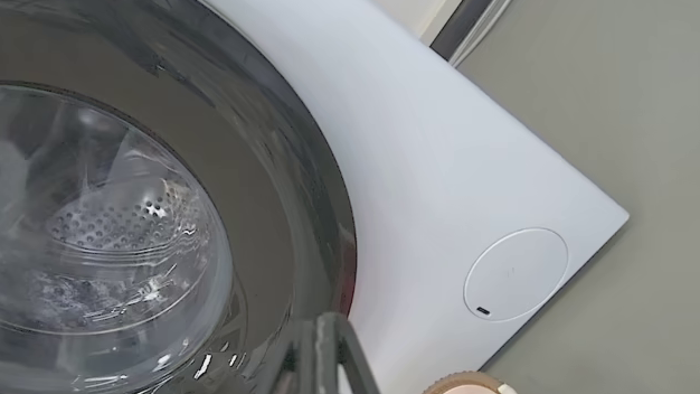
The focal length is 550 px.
More than 200 mm between the camera and the spot at pixel (455, 388)? True or false? True
Camera-to-spot at pixel (425, 133) range (mm)? About 431 mm
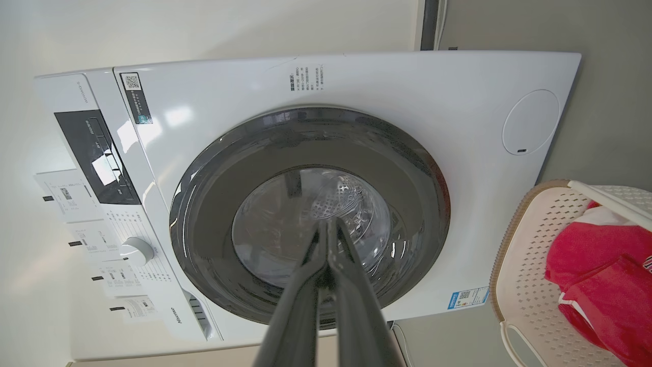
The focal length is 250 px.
More than 200 mm between the camera and the spot at pixel (420, 111)? True or false? True
Camera-to-spot at pixel (263, 101) range (mm)? About 346 mm
